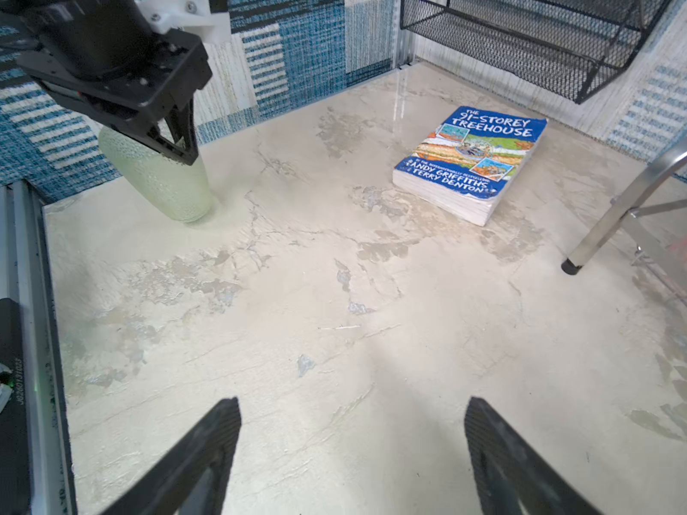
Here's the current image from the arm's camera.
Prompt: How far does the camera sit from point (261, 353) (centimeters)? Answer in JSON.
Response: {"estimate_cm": 26.7}

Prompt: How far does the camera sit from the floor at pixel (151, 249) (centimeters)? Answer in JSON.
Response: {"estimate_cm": 34.3}

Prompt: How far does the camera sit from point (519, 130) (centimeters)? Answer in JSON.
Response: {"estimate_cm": 39.8}

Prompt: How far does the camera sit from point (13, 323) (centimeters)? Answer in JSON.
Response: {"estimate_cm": 28.9}

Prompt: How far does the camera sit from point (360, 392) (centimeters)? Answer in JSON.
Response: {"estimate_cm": 24.4}

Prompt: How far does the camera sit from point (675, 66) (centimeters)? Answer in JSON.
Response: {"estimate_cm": 35.9}

